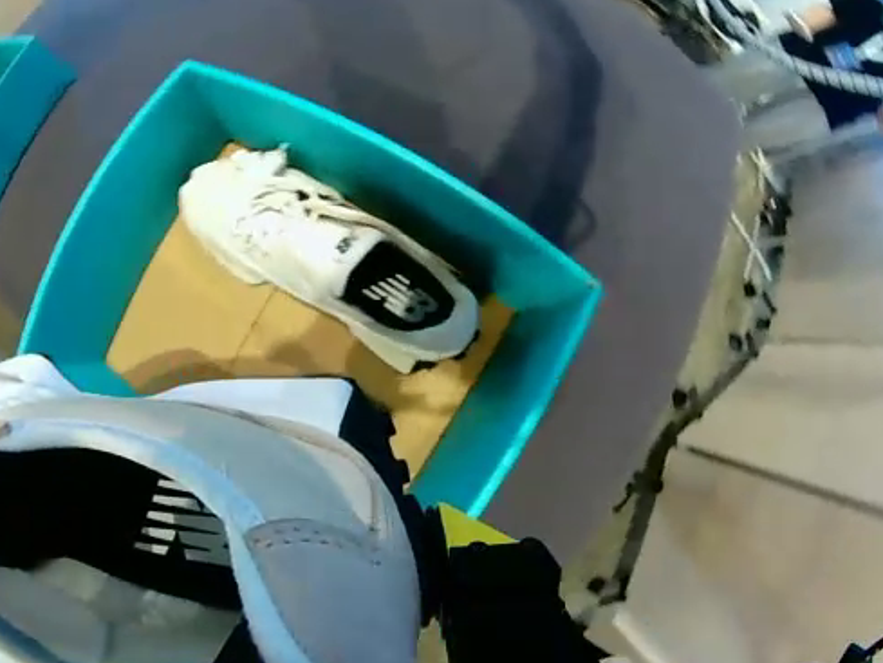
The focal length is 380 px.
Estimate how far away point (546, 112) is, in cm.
37.0
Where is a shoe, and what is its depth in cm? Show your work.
Location: (278, 228)
Edge pixels: (303, 300), (363, 212)
Apparent span = √((363 - 303)² + (300 - 212)²) = 107 px
True span ≈ 7.4 cm
Depth = focal length · true span / apparent span = 380 · 7.4 / 107 = 26.3 cm
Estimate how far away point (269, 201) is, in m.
0.258
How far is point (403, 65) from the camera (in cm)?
35.2
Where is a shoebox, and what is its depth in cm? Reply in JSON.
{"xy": [134, 313], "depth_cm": 32.8}
